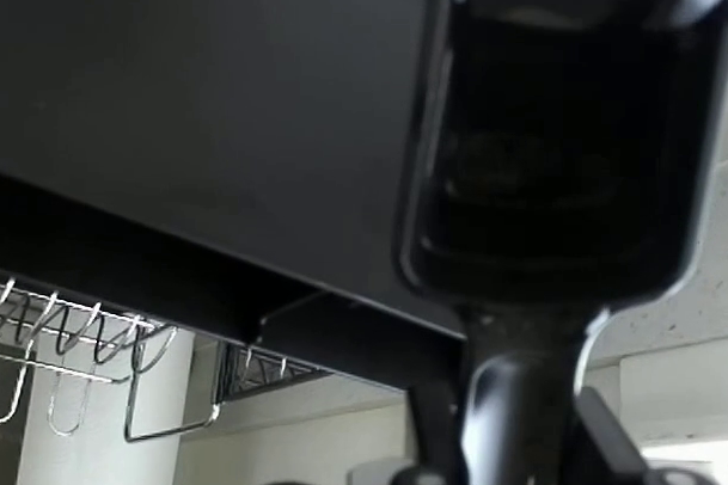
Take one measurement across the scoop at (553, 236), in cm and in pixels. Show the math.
True size: about 4.5 cm
Edges: (401, 212), (693, 259)
Size in pixels = sqrt((693 - 401)^2 + (259 - 212)^2) = 296 px
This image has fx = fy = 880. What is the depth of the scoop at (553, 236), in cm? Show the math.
Depth = focal length * true size / size in pixels = 880 * 4.5 / 296 = 13.4 cm
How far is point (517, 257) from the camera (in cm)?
13.8
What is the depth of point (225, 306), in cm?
26.4
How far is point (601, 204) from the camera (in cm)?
13.4
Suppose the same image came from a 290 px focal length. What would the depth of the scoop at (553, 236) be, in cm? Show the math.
Depth = focal length * true size / size in pixels = 290 * 4.5 / 296 = 4.4 cm
